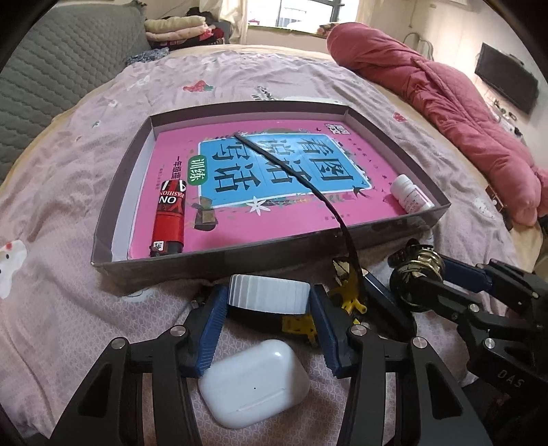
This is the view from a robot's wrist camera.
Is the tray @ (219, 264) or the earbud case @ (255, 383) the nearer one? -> Closer: the earbud case
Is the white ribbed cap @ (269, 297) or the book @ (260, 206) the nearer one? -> Closer: the white ribbed cap
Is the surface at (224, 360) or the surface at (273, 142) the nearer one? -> Closer: the surface at (224, 360)
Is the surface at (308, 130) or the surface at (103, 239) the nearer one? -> Closer: the surface at (103, 239)
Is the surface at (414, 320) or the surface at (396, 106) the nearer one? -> Closer: the surface at (414, 320)
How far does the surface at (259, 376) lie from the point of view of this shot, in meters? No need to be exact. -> It's roughly 0.09 m from the lens.
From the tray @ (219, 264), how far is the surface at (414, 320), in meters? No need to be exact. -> I'd say 0.14 m.
